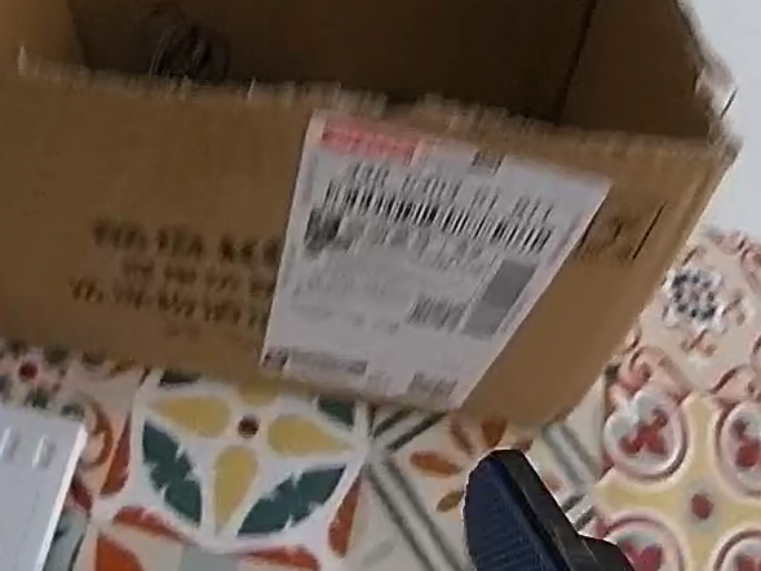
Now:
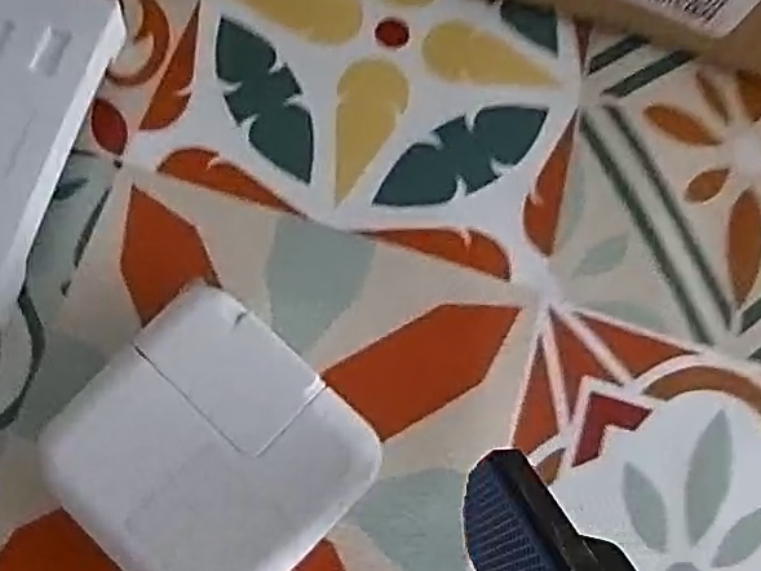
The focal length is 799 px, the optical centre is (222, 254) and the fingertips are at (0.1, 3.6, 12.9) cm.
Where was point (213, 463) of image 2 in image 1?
out of view
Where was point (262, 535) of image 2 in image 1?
out of view
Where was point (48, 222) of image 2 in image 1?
[51, 554]
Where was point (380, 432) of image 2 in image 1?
out of view
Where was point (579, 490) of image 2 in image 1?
out of view
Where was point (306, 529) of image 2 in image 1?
out of view
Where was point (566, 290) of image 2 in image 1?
out of view
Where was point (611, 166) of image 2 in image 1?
[385, 497]
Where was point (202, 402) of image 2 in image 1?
out of view
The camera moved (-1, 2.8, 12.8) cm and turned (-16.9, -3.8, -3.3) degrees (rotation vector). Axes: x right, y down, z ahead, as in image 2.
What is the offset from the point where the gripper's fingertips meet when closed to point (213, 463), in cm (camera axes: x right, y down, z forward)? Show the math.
Match in image 1: out of view, so can't triangulate
Depth by eye ~ 12.2 cm
Right of the camera = (x - centre x) * depth / focal length = (213 - 222) * 12.2 / 799 = -0.1 cm
Down from the camera = (y - centre y) * depth / focal length = (463 - 254) * 12.2 / 799 = 3.2 cm
From the fingertips = (right, down, depth) - fingertips = (-0.1, 3.2, 12.2) - (0.1, 3.6, 12.9) = (-0.2, -0.4, -0.7) cm
Between the fingers? yes
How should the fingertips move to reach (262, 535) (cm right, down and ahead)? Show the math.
Match in image 1: out of view, so can't triangulate
Depth by eye ~ 11.8 cm
Right of the camera ~ 0.6 cm
Down from the camera ~ 4.4 cm
From the fingertips = (right, down, depth) - fingertips = (0.6, 4.4, 11.8) - (0.1, 3.6, 12.9) = (0.5, 0.8, -1.1) cm
Between the fingers? yes
